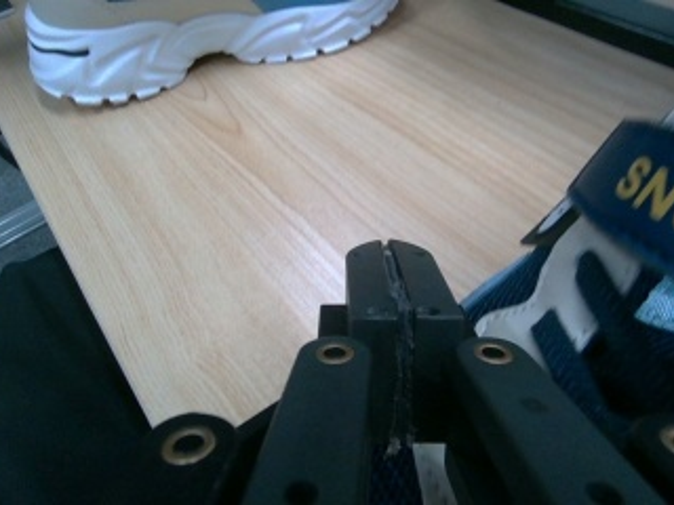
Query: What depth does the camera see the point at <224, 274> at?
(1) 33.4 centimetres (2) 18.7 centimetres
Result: (2) 18.7 centimetres
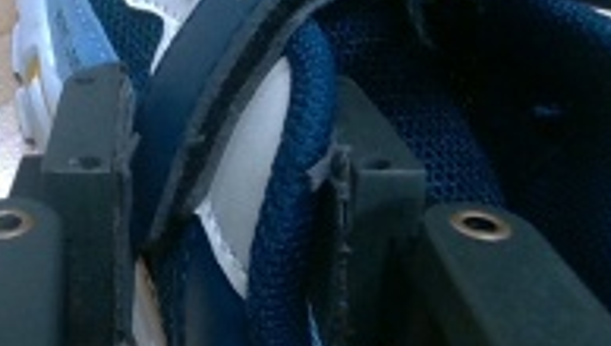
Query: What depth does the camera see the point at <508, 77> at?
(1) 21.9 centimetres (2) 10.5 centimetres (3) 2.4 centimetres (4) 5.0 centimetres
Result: (2) 10.5 centimetres
